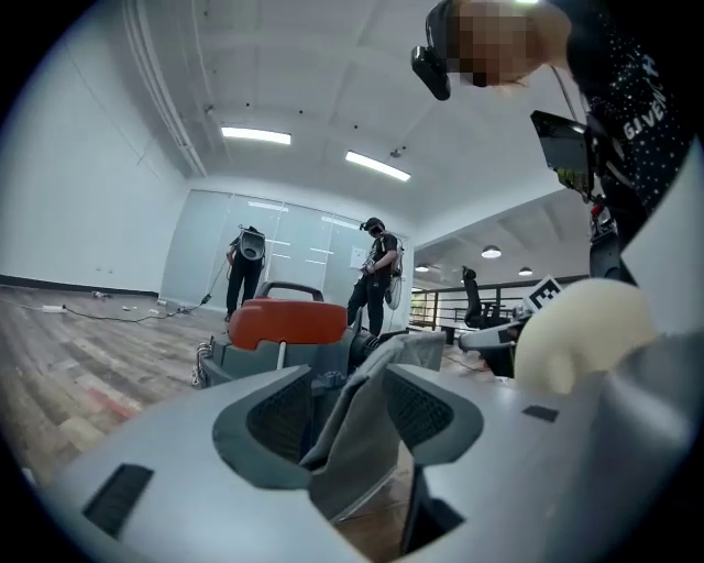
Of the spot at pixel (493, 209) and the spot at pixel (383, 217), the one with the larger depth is the spot at pixel (383, 217).
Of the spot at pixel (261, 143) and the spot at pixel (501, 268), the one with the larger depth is the spot at pixel (501, 268).
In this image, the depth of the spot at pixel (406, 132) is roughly 2.56 metres.
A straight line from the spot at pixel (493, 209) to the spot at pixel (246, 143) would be 5.26 metres long.
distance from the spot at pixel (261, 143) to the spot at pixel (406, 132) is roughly 3.16 metres
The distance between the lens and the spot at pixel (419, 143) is 2.73 metres.
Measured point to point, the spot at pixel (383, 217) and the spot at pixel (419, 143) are 1.92 metres apart.
